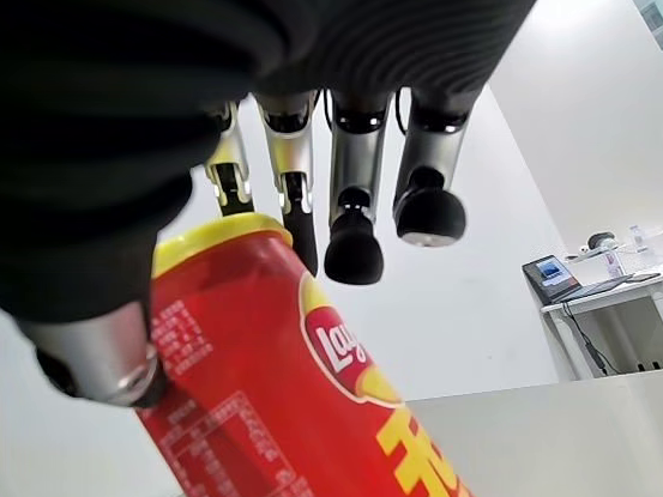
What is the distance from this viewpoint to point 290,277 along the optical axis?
0.107 meters

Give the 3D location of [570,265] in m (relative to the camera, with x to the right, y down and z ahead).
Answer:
(1.088, 0.081, 1.771)

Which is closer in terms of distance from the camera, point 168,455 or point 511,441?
point 168,455

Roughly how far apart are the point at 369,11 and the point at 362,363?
0.270 ft

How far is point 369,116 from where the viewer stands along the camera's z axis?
12.2cm

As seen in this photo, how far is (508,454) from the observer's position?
0.394 m

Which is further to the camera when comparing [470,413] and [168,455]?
[470,413]

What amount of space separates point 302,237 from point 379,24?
3.75 inches

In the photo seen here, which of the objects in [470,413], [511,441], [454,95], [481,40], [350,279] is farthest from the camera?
[470,413]

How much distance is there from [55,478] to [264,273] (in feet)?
1.955

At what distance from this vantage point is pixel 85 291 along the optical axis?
56 millimetres

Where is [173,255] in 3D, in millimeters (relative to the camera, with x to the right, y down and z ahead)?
(-43, 2, 102)

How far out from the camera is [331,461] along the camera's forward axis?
0.088 m

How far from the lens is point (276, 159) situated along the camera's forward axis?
142 millimetres

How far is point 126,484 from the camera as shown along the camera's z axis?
1.712 ft

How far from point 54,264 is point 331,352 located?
0.224 feet

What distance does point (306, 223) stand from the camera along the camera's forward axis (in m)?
0.156

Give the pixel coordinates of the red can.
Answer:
(315, 443)
